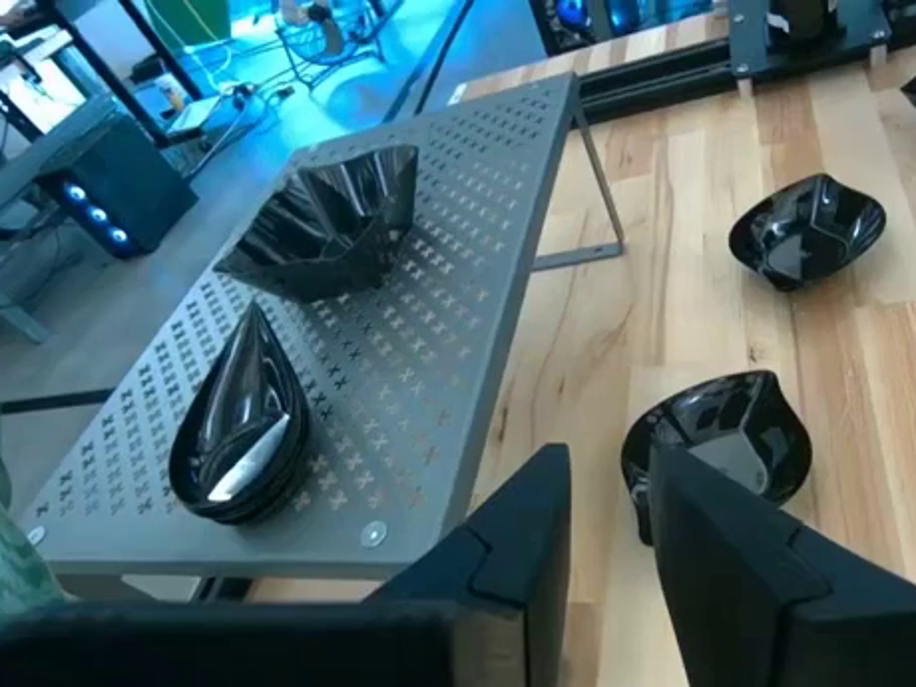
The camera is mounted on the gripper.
need width of the glossy black plate at (813, 228)
Tell me briefly.
I'd put it at 3.4 inches.
what depth is the glossy black plate at (813, 228) at
Tell me briefly.
The glossy black plate at (813, 228) sits about 15.6 inches away.
